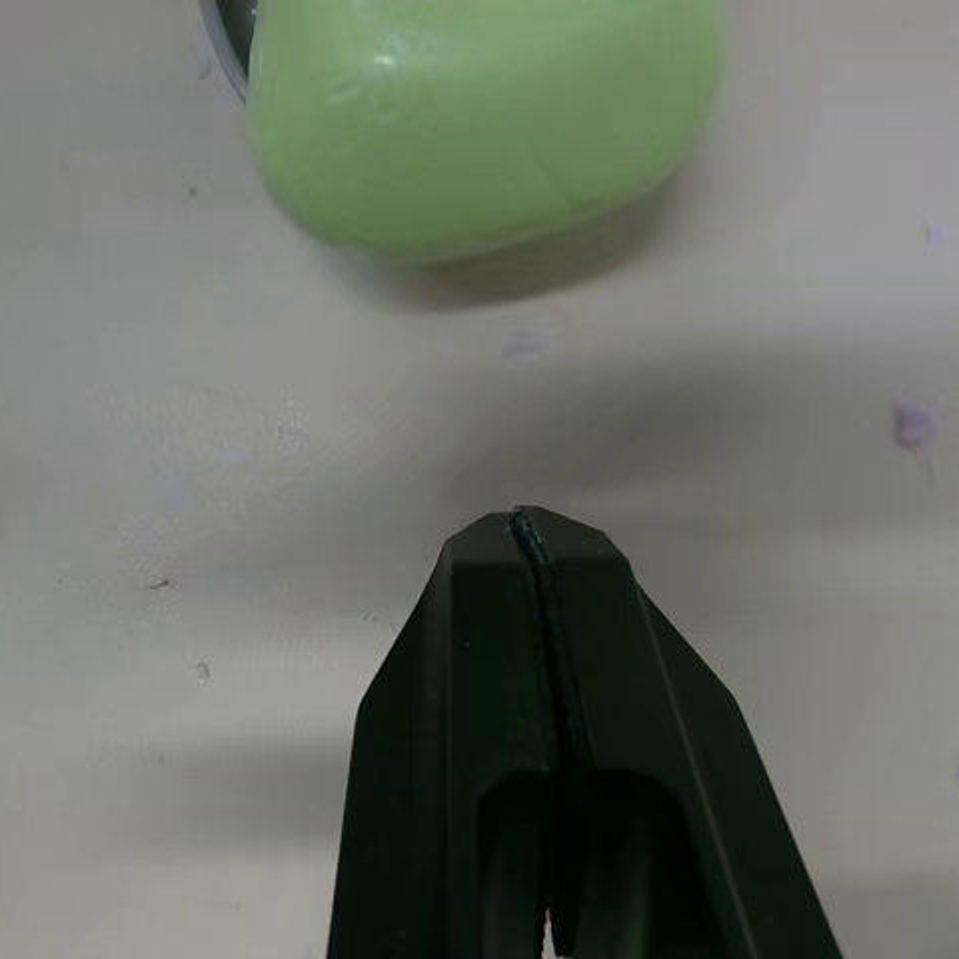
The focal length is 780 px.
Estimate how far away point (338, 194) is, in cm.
8.2
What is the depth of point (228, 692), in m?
0.108
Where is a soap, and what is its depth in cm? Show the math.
Pixel: (478, 110)
Edges: (250, 131), (698, 131)
Size in pixels = 698 − 250 = 448 px
True size ≈ 4.7 cm
Depth = focal length × true size / size in pixels = 780 × 4.7 / 448 = 8.2 cm
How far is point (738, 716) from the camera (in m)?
0.062
